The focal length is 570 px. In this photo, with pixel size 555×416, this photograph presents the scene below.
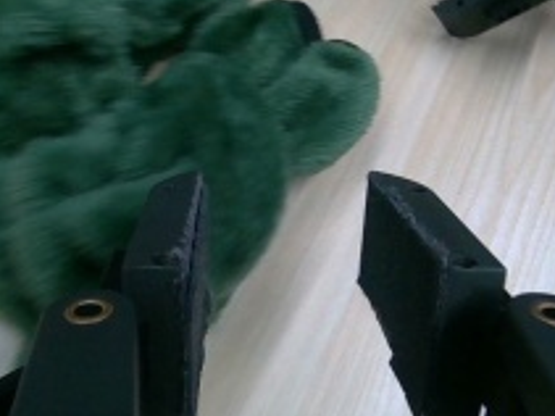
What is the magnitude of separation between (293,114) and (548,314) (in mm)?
131

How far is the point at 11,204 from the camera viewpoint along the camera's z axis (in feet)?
0.50

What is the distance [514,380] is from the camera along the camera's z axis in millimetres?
71

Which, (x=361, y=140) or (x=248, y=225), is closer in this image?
(x=248, y=225)

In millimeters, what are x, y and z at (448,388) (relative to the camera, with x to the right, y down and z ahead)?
(23, 25, 82)

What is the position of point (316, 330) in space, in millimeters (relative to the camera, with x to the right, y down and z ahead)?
(12, 40, 192)

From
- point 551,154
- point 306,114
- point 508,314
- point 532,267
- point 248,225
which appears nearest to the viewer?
point 508,314

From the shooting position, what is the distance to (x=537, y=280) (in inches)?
8.41

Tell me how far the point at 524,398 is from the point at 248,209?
105mm

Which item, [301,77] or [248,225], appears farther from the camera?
[301,77]

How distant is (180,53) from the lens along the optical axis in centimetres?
21.0

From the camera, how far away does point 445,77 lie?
24.5cm

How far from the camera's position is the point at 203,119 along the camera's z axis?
0.16 m

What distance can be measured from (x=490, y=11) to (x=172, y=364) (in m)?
0.21

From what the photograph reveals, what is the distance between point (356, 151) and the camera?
0.731 ft

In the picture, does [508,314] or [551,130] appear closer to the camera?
[508,314]

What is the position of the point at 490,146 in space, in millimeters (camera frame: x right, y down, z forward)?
(85, -25, 234)

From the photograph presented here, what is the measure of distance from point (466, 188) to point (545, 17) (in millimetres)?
106

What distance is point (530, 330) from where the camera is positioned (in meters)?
0.07

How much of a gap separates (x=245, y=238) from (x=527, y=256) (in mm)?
113

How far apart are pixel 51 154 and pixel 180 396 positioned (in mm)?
101

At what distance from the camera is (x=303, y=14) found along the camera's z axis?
21.0cm

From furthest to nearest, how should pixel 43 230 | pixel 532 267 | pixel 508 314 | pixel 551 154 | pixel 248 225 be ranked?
1. pixel 551 154
2. pixel 532 267
3. pixel 248 225
4. pixel 43 230
5. pixel 508 314
